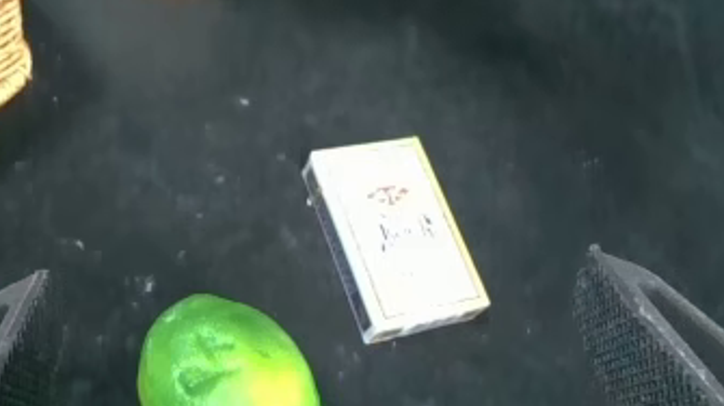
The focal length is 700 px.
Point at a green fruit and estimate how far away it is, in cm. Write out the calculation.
Position in the image: (225, 400)
Edge pixels: (139, 397), (318, 397)
Size in the image = 318 - 139 = 179 px
Actual size: about 6.6 cm
Distance = focal length * actual size / size in the image = 700 * 6.6 / 179 = 25.8 cm
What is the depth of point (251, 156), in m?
0.35
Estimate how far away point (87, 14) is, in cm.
36.3
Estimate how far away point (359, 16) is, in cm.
41.0
